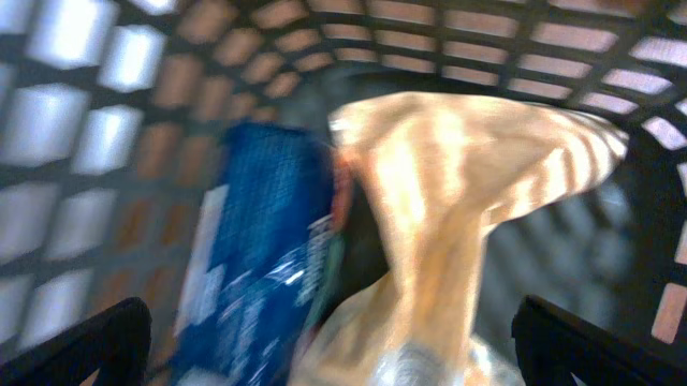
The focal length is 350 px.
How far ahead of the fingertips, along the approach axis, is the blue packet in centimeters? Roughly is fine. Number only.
7
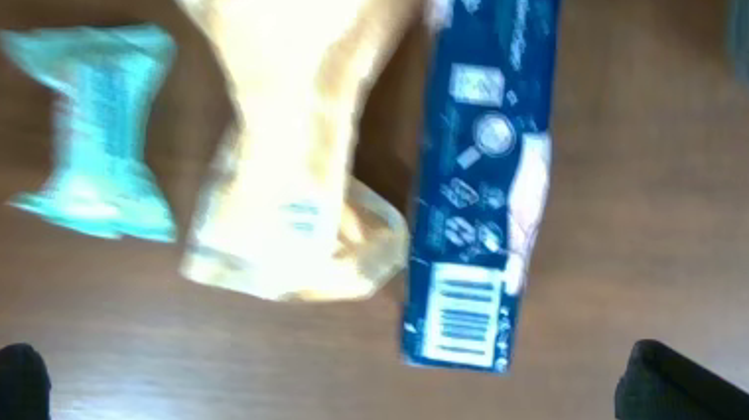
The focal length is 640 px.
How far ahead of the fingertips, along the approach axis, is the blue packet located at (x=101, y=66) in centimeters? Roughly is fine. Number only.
26
